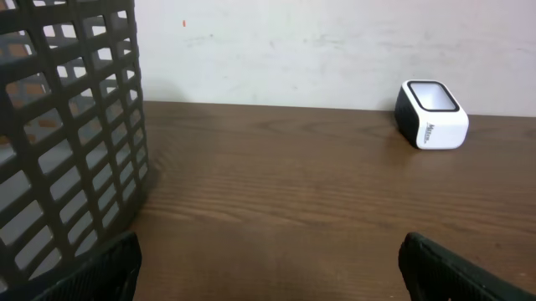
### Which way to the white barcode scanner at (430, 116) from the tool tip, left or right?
Right

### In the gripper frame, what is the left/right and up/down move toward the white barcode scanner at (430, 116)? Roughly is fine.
Right: 262 millimetres; down: 71 millimetres

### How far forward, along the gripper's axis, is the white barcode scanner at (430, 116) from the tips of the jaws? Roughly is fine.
351 millimetres

